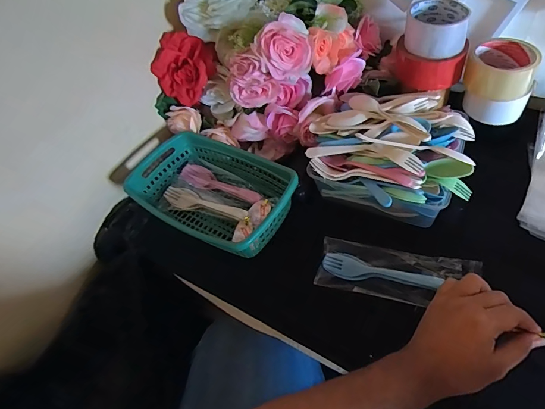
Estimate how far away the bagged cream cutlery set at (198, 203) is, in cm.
53.1
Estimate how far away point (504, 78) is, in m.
0.48
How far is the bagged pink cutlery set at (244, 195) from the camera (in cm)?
54.9
